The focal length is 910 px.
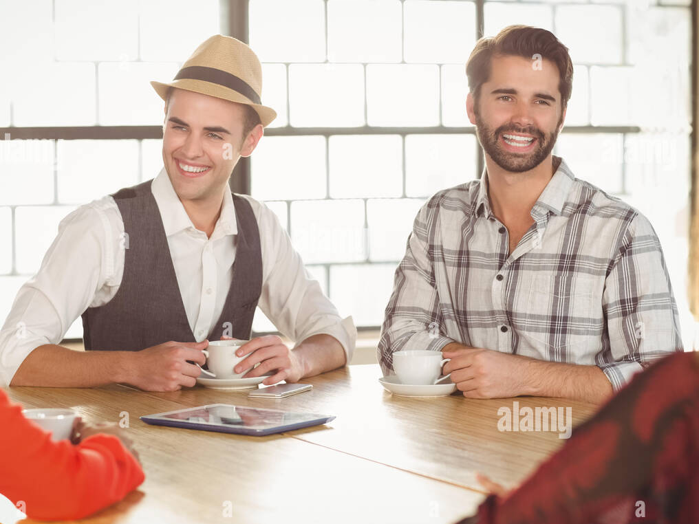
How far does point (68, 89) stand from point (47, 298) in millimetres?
2081

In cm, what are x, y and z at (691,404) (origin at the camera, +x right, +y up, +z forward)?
(28, -12, 75)

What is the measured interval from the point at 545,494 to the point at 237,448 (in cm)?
69

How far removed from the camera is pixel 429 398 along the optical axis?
1.82m

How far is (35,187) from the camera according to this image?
393cm

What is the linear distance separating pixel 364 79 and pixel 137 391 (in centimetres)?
270

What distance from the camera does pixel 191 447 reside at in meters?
1.40

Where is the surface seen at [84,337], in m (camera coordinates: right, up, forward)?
(-0.72, -0.20, 2.44)

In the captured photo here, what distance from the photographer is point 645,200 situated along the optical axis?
454 cm

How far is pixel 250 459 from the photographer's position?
4.36 ft

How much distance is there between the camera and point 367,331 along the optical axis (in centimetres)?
430

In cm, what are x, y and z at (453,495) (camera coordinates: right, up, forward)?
(13, -30, 115)

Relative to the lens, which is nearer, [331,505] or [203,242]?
[331,505]

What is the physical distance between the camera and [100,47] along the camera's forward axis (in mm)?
3958

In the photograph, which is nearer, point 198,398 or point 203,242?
point 198,398

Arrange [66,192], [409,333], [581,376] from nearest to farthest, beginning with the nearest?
1. [581,376]
2. [409,333]
3. [66,192]

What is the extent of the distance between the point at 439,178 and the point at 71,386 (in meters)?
2.75

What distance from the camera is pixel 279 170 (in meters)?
4.22

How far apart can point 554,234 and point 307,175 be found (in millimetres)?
2199

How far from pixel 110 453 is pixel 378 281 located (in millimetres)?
3211

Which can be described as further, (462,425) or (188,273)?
(188,273)

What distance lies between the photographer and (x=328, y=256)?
427 cm

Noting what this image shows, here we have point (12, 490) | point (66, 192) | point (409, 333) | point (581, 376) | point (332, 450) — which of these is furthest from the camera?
point (66, 192)
